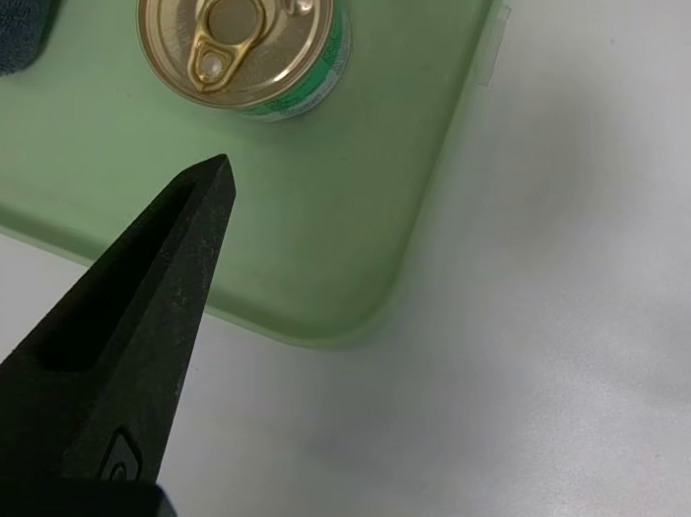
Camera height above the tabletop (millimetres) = 231
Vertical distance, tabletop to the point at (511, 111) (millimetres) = 0
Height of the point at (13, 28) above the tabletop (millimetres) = 24
